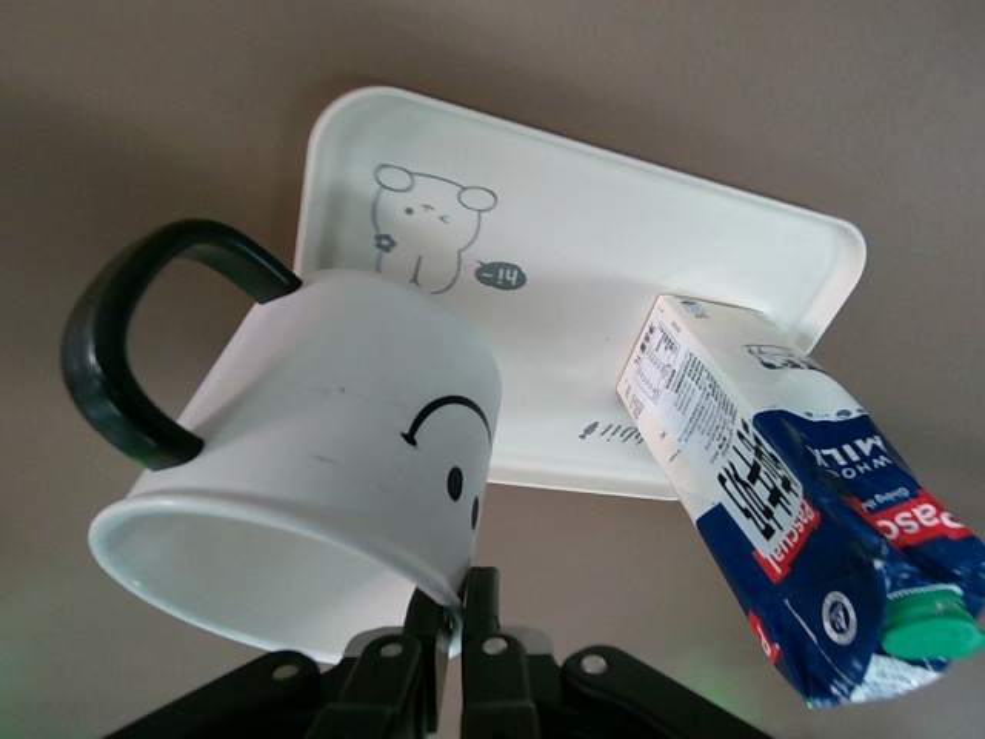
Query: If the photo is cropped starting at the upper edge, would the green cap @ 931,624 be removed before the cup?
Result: no
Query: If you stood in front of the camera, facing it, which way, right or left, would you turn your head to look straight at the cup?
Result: right
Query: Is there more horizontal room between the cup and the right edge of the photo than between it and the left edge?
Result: yes
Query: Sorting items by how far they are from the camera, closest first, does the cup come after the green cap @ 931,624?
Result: no
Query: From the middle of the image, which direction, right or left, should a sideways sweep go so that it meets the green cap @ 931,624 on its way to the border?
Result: right
